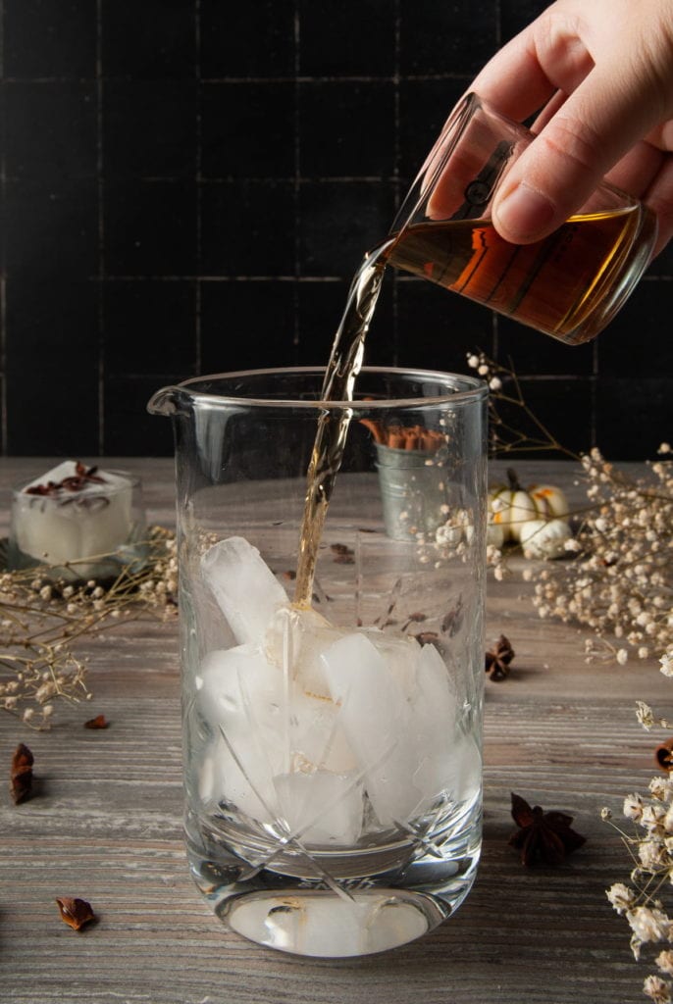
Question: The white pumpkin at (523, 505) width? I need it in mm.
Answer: ~39 millimetres

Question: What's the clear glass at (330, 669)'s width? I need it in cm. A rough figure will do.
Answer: ~9 centimetres

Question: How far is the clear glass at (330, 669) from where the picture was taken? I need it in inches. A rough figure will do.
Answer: ~19 inches

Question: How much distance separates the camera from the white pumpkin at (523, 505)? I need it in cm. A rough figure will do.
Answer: ~86 centimetres

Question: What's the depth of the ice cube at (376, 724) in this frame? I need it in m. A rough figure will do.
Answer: ~0.48 metres

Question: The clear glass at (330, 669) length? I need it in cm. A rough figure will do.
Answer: ~17 centimetres

